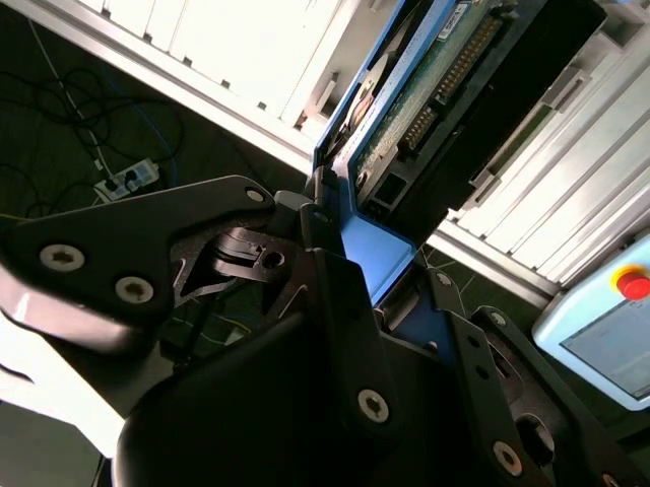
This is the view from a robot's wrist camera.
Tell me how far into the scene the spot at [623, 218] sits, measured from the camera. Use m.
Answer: 0.428m
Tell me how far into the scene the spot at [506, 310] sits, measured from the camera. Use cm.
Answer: 154.7cm
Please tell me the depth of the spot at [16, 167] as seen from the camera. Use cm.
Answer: 131.6cm
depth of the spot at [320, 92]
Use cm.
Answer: 37.5cm
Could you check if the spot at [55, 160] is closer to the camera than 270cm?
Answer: yes
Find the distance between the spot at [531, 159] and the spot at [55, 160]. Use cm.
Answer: 142.0cm
